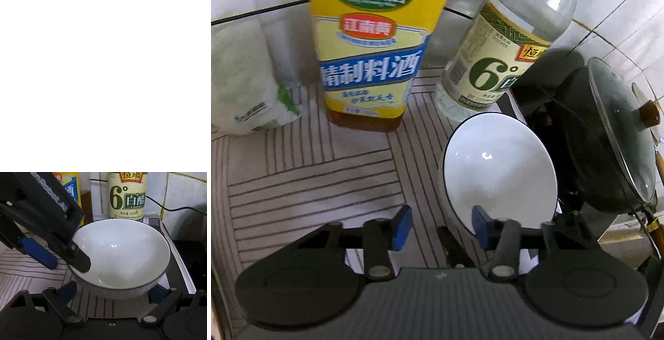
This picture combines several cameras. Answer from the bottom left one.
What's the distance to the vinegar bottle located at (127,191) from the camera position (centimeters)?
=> about 16.8 centimeters
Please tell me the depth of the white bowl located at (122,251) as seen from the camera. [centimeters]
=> about 18.1 centimeters
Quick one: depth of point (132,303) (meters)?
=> about 0.146 meters
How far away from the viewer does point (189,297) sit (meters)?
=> about 0.073 meters
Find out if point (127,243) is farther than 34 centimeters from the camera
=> no
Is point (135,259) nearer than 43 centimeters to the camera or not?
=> yes
